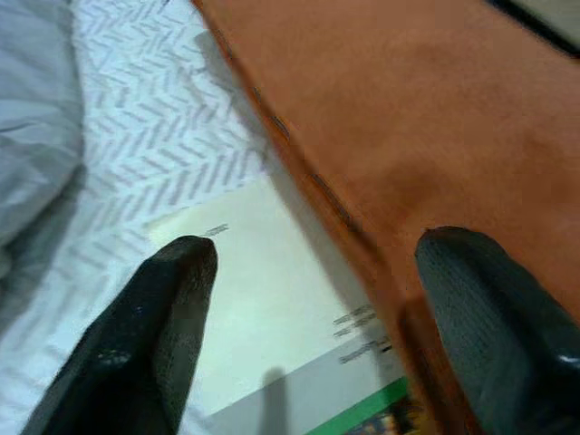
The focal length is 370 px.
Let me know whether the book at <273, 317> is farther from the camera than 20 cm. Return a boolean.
True
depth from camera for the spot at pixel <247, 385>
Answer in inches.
Approximately 8.9 in.
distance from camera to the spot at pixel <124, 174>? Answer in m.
Approximately 0.322 m.
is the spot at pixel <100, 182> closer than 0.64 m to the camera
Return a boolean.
True
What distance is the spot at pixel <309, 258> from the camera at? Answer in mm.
Approximately 266 mm.
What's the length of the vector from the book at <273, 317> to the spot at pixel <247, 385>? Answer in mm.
Approximately 44 mm.
